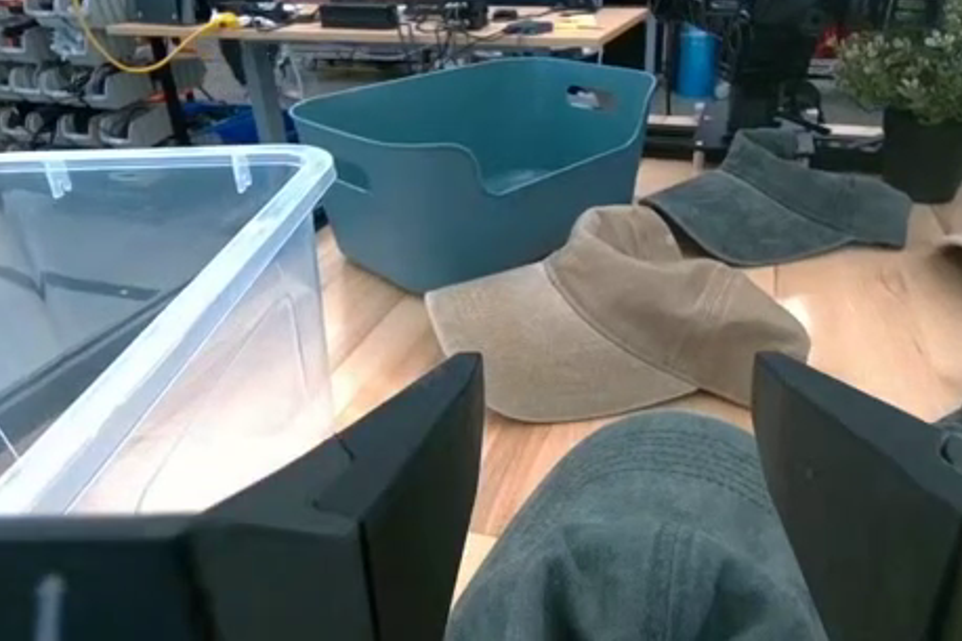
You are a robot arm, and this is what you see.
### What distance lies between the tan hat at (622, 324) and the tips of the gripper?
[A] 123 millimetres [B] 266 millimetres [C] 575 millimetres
B

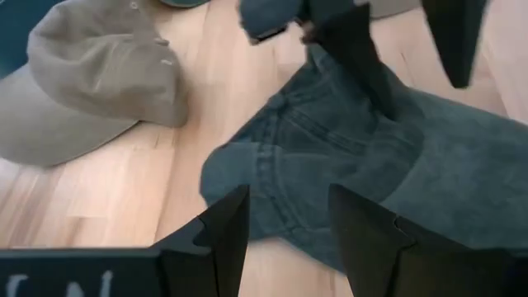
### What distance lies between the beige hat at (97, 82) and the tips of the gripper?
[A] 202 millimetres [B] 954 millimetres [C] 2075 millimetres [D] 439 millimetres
A

